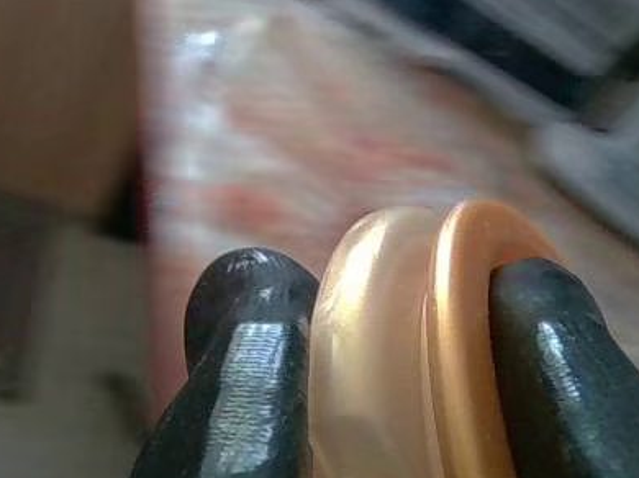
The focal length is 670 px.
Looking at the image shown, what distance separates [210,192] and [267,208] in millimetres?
35

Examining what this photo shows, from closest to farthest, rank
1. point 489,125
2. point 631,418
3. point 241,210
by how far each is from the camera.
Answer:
point 631,418, point 241,210, point 489,125

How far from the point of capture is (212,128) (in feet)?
1.363

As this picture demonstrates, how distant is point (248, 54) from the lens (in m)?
0.550

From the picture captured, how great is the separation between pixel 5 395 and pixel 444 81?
2.476 ft

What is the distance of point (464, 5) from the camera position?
1.022 m

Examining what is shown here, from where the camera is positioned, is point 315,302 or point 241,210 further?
point 241,210

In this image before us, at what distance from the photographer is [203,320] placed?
9.0 cm

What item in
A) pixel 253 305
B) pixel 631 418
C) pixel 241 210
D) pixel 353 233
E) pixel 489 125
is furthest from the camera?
pixel 489 125

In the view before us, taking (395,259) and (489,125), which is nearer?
(395,259)

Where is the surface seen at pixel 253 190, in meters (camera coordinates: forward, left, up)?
(0.384, 0.036, 0.027)

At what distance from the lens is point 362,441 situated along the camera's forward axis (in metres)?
0.070

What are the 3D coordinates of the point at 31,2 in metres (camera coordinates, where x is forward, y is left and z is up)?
(1.017, 0.422, 0.348)

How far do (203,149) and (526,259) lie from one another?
1.035 feet

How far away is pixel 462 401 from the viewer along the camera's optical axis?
7.0 cm

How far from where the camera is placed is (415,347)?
7.9 centimetres

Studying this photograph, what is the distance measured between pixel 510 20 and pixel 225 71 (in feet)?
2.302

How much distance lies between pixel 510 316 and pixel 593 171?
0.793 meters

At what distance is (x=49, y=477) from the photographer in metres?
0.919

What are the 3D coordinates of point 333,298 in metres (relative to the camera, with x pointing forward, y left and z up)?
(0.086, -0.002, -0.008)

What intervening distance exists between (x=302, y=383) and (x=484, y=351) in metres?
0.022

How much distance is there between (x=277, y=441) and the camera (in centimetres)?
6.1

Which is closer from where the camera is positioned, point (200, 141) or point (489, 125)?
point (200, 141)
